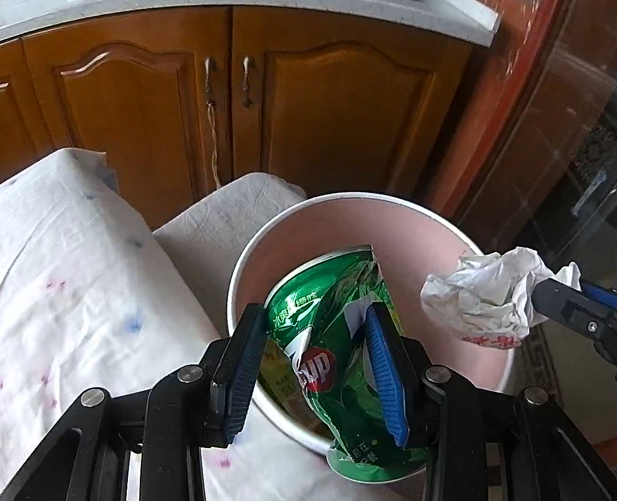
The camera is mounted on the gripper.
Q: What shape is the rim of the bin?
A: The rim of the bin is round.
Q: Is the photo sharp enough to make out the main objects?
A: Yes, they are reasonably clear.
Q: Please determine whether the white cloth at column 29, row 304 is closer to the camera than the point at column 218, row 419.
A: no
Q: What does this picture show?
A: A black gripper with blue pads holds a crushed green can over a pink-lined bin, while another gripper at the right holds a crumpled white item, with wooden cabinets behind.
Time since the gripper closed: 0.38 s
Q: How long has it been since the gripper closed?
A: 0.38 s
